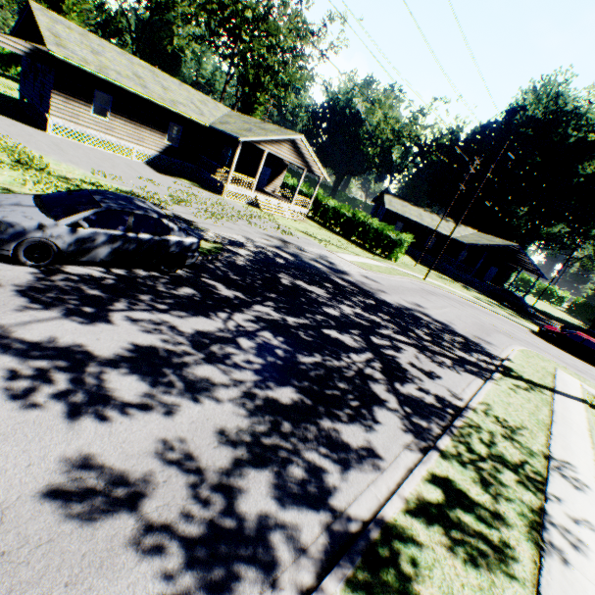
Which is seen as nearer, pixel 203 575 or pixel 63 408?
pixel 203 575

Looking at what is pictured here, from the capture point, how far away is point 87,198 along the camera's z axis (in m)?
7.55

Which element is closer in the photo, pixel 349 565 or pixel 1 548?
pixel 1 548

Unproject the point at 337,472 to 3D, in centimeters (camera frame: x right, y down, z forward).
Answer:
(66, 289, 517)

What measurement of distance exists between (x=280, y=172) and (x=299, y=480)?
108ft

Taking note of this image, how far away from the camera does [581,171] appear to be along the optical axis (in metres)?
47.7

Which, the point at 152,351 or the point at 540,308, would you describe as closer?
the point at 152,351

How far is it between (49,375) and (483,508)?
24.7ft

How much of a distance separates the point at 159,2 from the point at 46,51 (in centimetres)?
5546

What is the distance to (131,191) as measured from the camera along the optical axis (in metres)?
15.5

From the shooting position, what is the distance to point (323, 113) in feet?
234

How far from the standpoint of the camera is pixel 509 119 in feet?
168

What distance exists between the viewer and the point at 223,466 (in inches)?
176

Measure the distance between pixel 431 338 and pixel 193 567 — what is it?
12.6m

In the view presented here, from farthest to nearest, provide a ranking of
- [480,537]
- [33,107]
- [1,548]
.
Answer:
1. [33,107]
2. [480,537]
3. [1,548]

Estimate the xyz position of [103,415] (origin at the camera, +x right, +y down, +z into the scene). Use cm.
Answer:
(-273, 165, 441)

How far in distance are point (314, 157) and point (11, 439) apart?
28579mm

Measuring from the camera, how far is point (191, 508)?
3805 mm

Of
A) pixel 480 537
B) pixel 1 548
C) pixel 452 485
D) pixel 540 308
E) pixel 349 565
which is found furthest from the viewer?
pixel 540 308

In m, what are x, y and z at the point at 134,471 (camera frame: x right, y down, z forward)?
(-2.03, 2.17, 3.92)

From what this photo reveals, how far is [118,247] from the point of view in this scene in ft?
25.5

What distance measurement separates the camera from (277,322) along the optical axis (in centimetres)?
915

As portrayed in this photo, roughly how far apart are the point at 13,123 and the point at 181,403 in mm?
23352
